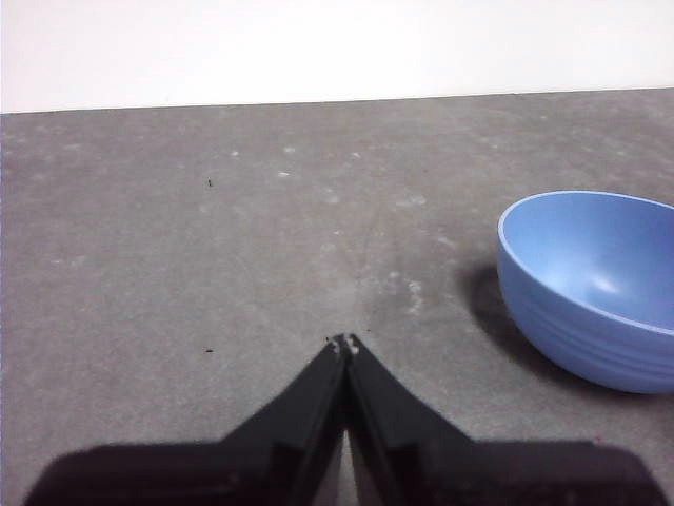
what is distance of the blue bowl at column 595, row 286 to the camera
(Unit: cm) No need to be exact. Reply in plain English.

That's 34 centimetres.

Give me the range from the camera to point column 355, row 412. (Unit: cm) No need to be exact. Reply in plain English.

The camera is 10 centimetres from point column 355, row 412.

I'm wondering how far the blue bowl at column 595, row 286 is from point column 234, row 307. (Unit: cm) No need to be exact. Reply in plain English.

My estimate is 25 centimetres.

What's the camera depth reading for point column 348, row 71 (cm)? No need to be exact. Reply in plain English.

It's 77 centimetres away.

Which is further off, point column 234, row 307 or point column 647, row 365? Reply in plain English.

Point column 234, row 307, by depth.

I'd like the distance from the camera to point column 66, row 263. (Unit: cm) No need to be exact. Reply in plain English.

Maybe 37 centimetres.

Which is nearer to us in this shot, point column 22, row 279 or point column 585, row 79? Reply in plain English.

Going with point column 22, row 279.

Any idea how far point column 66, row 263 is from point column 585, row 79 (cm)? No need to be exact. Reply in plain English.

Around 87 centimetres.

